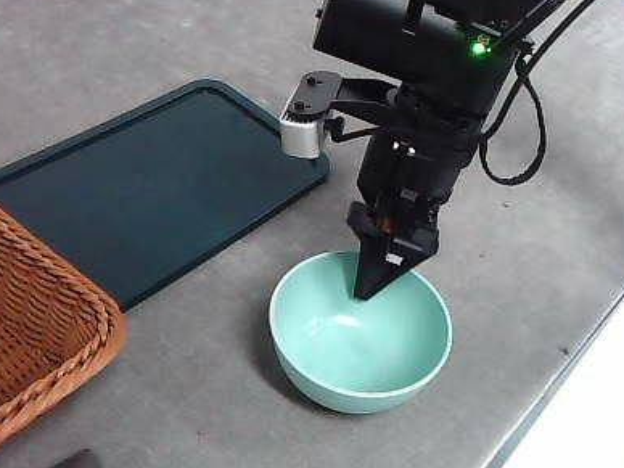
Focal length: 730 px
1. what depth is the dark tray @ (147, 177) at
Give it in inches. Return JSON.
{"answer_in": 24.1}
2. what depth is the surface at (600, 164) at
Give it in inches. Return JSON.
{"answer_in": 28.5}
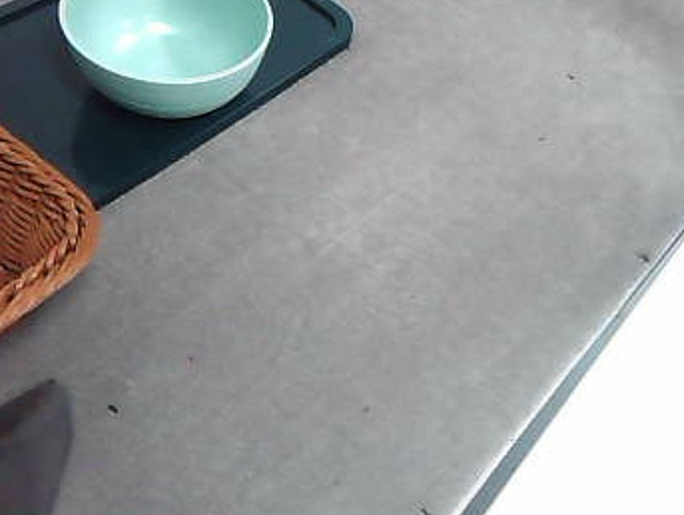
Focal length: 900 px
3. what depth is the surface at (683, 170) at
Give it in inches. Return JSON.
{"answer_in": 23.9}
4. what depth is the surface at (226, 228) at
Give it in inches. Return JSON.
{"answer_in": 20.6}
